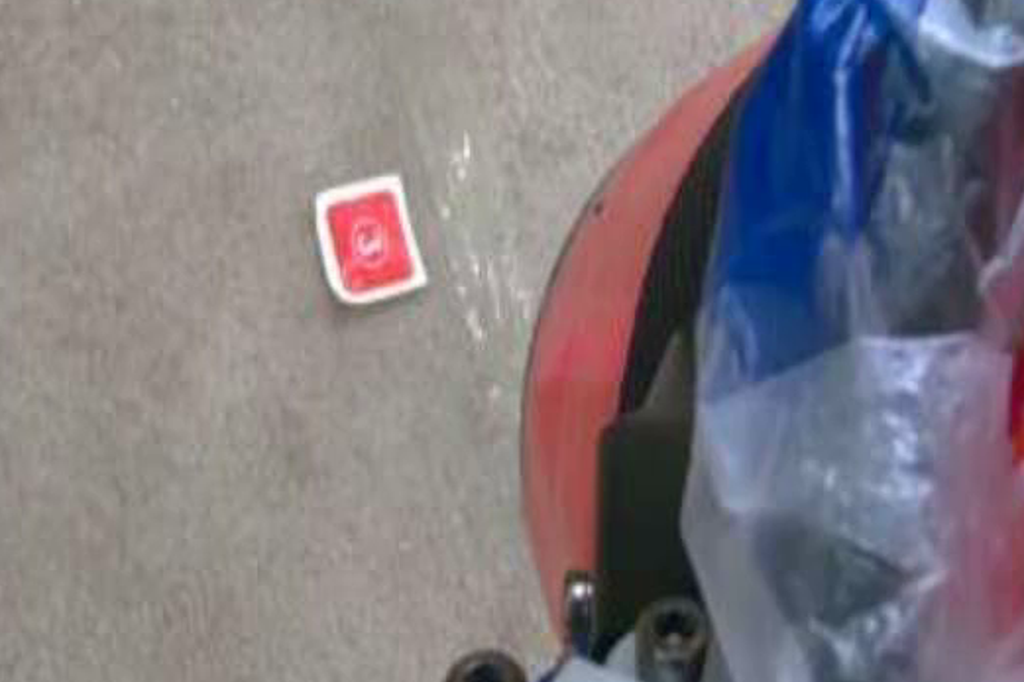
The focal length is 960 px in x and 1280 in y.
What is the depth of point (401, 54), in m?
0.531
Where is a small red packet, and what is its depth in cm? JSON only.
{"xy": [372, 244], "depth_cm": 50.2}
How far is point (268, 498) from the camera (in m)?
0.463
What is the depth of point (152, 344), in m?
0.452
